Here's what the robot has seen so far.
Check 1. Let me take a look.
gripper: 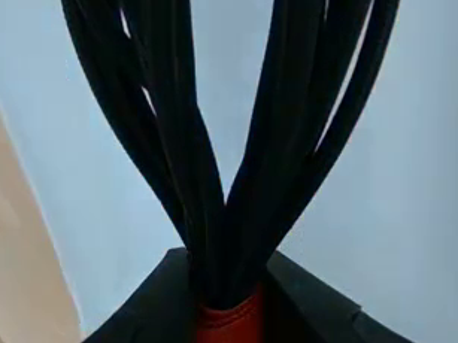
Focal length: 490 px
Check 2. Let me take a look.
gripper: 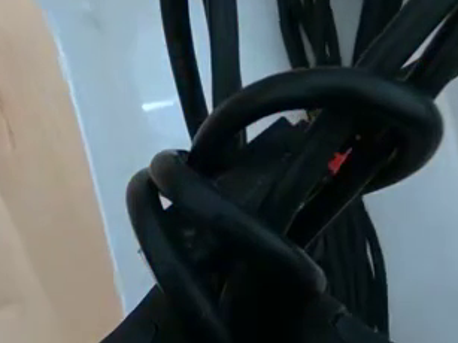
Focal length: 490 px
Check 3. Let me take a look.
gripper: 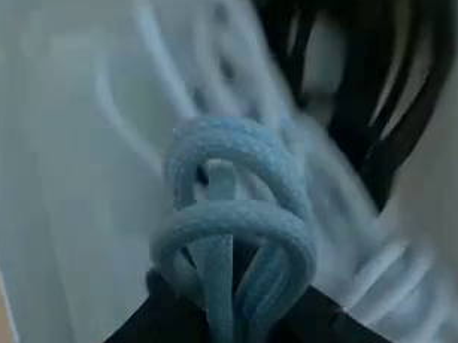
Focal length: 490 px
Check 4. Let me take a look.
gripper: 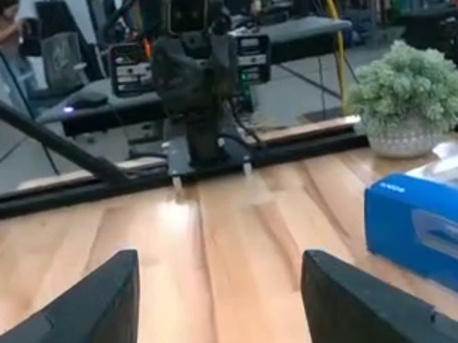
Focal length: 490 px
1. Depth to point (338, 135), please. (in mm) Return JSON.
{"estimate_mm": 772}
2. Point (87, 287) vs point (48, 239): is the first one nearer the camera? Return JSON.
{"estimate": true}
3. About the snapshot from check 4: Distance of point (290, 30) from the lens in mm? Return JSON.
{"estimate_mm": 1207}
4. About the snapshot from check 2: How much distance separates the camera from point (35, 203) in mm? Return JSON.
{"estimate_mm": 188}
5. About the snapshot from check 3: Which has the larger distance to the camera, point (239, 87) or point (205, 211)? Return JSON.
{"estimate": "point (239, 87)"}
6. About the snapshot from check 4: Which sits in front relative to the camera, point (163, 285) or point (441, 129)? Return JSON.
{"estimate": "point (163, 285)"}
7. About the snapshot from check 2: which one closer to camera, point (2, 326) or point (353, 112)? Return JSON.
{"estimate": "point (353, 112)"}
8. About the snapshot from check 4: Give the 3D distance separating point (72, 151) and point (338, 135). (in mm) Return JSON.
{"estimate_mm": 407}
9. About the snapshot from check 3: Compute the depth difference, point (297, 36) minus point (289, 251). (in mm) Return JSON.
{"estimate_mm": 99}
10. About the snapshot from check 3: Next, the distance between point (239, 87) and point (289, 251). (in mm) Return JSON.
{"estimate_mm": 101}
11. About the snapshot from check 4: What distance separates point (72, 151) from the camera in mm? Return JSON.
{"estimate_mm": 705}
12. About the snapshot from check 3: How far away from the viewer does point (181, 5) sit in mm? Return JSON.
{"estimate_mm": 164}
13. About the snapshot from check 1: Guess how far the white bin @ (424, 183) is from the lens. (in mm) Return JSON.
{"estimate_mm": 222}
